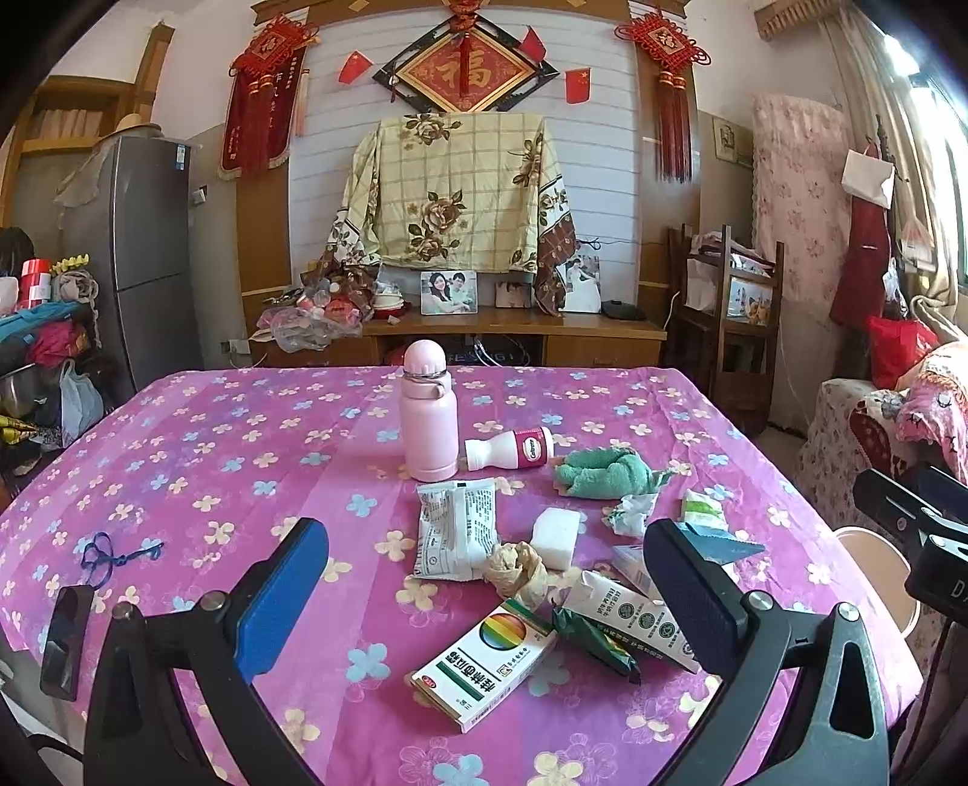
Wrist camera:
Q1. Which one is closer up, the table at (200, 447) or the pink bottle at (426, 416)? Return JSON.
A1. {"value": "pink bottle"}

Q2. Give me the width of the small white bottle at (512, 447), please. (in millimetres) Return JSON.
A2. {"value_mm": 47}

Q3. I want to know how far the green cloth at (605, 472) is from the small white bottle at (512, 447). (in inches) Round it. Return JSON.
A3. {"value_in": 5}

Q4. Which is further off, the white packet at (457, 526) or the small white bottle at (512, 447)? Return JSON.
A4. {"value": "small white bottle"}

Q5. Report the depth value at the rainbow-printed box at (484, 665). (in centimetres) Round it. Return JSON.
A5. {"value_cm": 21}

